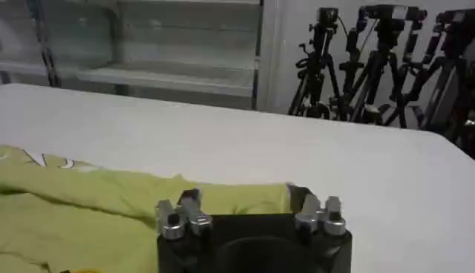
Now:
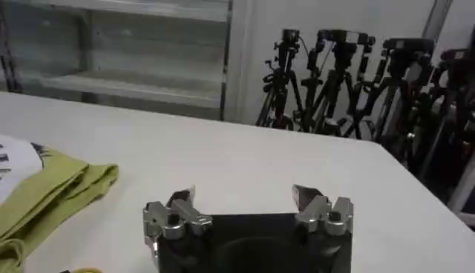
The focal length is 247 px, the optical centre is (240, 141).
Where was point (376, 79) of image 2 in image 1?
[426, 59]
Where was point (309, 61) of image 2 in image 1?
[349, 42]
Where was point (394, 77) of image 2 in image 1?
[449, 56]
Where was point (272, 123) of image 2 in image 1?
[305, 112]
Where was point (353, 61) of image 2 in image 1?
[400, 40]
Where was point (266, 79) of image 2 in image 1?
[299, 65]
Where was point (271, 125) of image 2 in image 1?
[305, 114]
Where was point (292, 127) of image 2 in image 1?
[328, 116]
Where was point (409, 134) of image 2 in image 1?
[467, 121]
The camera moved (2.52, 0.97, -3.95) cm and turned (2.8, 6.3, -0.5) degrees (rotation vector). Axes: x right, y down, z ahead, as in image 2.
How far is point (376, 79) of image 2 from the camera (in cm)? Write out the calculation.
In image 1: (426, 59)
Lens distortion: small
Corrected for the turn = (426, 59) rotated by (-2.8, -6.3, 0.5) degrees = (385, 79)
Parallax in x = 385 − 376 = 9 px, too small to triangulate
Estimated depth ≈ 129.0 cm
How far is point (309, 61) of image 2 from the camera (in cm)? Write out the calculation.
In image 1: (349, 42)
Lens distortion: small
Corrected for the turn = (349, 42) rotated by (-2.8, -6.3, 0.5) degrees = (317, 60)
Parallax in x = 317 − 309 = 8 px, too small to triangulate
Estimated depth ≈ 111.7 cm
